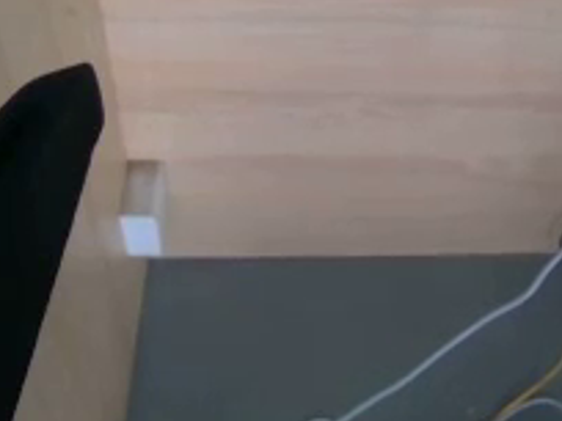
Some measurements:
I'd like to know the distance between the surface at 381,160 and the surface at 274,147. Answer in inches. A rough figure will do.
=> Approximately 5 inches.
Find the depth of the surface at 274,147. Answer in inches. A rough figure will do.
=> That's 43 inches.
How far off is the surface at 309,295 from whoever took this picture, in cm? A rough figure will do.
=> Looks like 123 centimetres.
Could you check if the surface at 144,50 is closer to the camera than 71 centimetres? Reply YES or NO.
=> NO.
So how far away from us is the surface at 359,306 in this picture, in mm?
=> It's about 1219 millimetres away.
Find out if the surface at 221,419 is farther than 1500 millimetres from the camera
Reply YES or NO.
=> NO.
